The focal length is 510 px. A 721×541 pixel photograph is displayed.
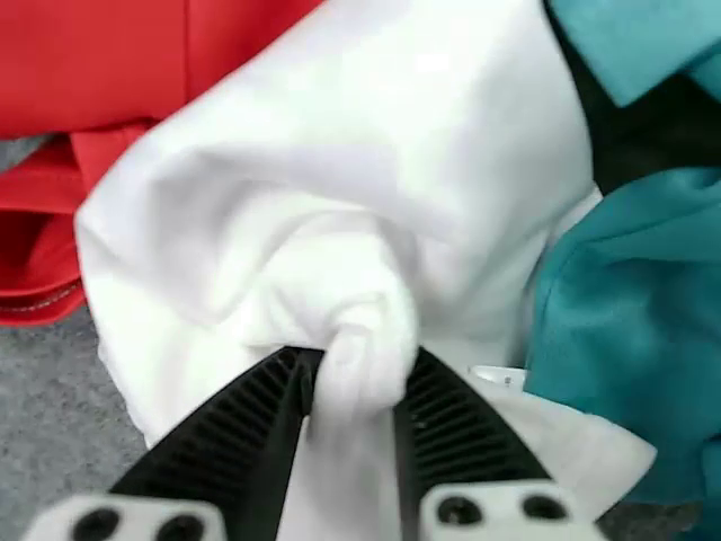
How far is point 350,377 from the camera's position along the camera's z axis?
113mm

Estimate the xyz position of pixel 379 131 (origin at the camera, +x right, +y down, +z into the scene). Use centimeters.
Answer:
(0.7, -3.0, 11.7)

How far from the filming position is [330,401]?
11.5cm

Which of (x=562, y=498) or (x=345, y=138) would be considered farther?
(x=345, y=138)

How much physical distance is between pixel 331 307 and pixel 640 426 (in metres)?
0.099

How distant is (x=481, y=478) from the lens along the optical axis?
8.3 cm

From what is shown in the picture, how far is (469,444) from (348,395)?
3.1 cm

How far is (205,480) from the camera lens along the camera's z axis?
0.275 feet

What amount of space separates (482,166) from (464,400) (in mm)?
54

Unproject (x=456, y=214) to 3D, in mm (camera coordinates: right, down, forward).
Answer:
(26, -11, 121)

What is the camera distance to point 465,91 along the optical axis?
4.46 inches

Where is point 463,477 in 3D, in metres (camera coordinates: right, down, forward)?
(0.019, 0.034, 0.083)

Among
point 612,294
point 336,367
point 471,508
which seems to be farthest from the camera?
point 612,294

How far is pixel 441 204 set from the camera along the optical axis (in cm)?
12.0

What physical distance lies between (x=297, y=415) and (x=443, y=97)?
77mm

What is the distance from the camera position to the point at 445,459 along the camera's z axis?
0.284 feet

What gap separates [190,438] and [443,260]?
7.0 centimetres

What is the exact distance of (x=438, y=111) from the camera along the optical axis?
0.115 meters

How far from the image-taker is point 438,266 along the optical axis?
5.02 inches

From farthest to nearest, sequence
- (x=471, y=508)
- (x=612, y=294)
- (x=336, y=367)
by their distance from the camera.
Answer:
(x=612, y=294)
(x=336, y=367)
(x=471, y=508)

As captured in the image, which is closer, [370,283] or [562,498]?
[562,498]

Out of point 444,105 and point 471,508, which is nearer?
point 471,508
